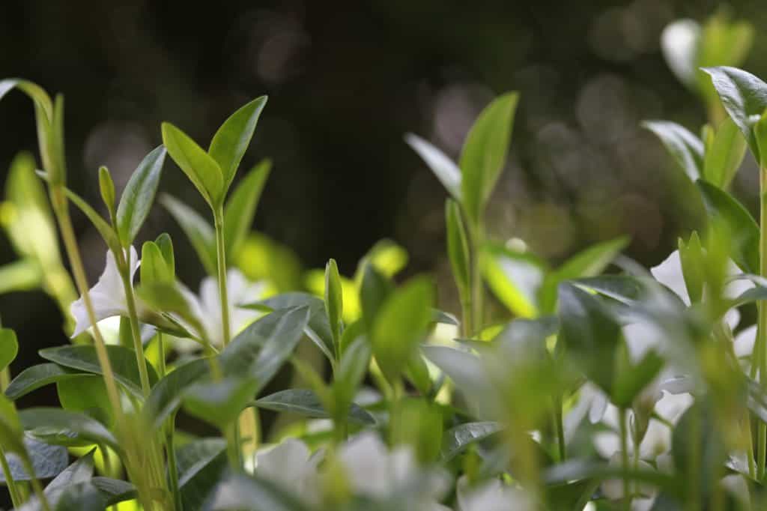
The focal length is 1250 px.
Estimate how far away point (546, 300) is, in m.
0.41
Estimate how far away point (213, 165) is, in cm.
31.5
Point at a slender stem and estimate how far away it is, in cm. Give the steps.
Location: (87, 297)
Edge pixels: (55, 186), (121, 421)
Span in the image = sqrt((121 - 55)^2 + (421 - 186)^2) = 244 px
True span ≈ 5.5 cm
Distance from the camera = focal length * true span / span in the image = 1250 * 5.5 / 244 = 28.2 cm
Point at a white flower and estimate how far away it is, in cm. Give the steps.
Location: (387, 471)
Edge pixels: (339, 450), (441, 493)
Span in the image = sqrt((441 - 339)^2 + (493 - 450)^2) = 111 px
True span ≈ 2.2 cm
Distance from the camera = focal length * true span / span in the image = 1250 * 2.2 / 111 = 24.8 cm
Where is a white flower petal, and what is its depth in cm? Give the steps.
Location: (104, 294)
Edge pixels: (73, 337), (135, 249)
Span in the image = sqrt((135 - 73)^2 + (337 - 249)^2) = 108 px
True span ≈ 2.7 cm
Distance from the camera = focal length * true span / span in the image = 1250 * 2.7 / 108 = 31.2 cm
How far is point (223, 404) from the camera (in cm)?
24.7
